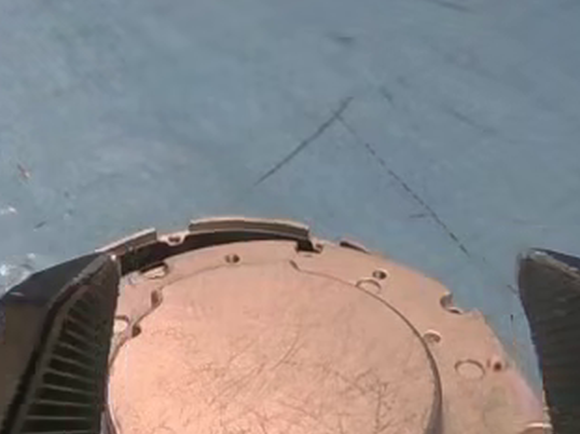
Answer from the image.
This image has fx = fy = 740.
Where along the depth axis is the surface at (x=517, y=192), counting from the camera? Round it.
The camera is 0.24m from the surface at (x=517, y=192).
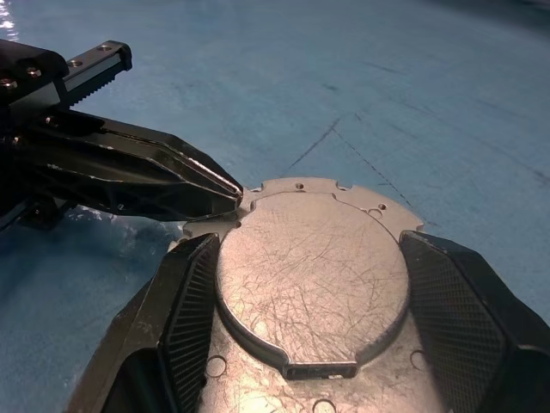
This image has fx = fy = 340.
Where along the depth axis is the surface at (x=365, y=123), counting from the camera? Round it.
The camera is 0.23m from the surface at (x=365, y=123).
